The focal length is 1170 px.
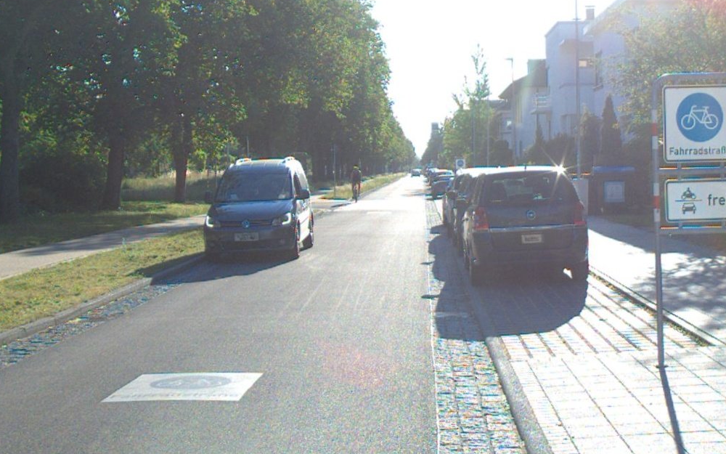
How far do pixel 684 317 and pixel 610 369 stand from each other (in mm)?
2967

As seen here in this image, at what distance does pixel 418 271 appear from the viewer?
1908cm

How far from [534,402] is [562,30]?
203 feet

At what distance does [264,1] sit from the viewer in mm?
44282

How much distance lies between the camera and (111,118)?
36804 millimetres

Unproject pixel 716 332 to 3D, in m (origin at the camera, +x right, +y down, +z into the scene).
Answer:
(3.30, 0.94, 10.82)

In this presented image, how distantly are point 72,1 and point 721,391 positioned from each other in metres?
25.0

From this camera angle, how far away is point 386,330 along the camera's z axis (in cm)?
1245

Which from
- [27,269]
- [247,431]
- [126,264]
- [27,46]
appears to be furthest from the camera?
[27,46]

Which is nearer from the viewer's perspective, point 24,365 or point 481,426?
point 481,426

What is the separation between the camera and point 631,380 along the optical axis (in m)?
8.71

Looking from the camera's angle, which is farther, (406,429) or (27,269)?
(27,269)

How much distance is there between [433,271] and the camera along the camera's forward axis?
19129 mm

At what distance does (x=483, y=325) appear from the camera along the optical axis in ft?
42.0

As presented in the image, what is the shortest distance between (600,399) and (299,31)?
38807 millimetres

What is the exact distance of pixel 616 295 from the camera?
48.4ft

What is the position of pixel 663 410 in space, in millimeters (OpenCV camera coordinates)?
(1969, 1150, 7622)

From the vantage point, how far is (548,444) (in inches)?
269

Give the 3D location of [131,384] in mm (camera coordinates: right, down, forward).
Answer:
(-1781, 1154, 9194)

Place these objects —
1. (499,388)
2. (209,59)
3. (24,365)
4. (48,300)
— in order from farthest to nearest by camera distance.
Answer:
(209,59) > (48,300) > (24,365) > (499,388)

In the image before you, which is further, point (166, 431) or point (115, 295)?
point (115, 295)

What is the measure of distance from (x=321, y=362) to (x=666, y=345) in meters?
3.04

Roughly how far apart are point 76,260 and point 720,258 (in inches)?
429
